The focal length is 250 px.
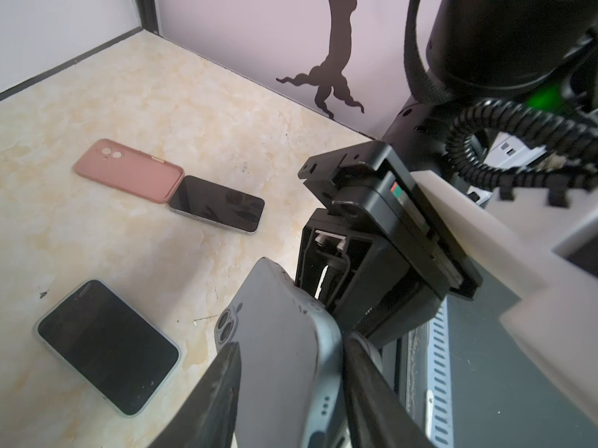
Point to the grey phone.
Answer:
(277, 350)

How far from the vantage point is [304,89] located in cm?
67.9

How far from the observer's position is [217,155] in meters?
0.474

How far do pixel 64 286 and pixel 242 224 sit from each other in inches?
9.24

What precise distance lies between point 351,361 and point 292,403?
0.026m

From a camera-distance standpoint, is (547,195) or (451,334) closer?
(547,195)

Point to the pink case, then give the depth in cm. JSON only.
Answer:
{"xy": [129, 170], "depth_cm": 40.1}

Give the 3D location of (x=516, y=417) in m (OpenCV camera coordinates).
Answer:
(0.311, 0.260, 0.386)

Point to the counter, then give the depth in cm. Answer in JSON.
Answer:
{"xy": [24, 217], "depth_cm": 32.5}

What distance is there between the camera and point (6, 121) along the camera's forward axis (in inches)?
15.10

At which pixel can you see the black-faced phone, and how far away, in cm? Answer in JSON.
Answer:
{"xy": [217, 204], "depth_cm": 41.3}

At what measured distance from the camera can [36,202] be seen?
1.110 feet

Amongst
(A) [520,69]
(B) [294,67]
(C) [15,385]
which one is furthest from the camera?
(B) [294,67]

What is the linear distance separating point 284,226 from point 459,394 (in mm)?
345

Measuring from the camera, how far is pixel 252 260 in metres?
0.389

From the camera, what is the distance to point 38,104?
1.366ft

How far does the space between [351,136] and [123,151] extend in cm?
49.0

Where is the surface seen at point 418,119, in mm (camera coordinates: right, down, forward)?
(66, -54, 140)

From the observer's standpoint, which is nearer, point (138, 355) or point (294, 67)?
point (138, 355)

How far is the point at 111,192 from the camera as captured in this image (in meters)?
0.377

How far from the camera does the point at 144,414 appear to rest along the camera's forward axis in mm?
272
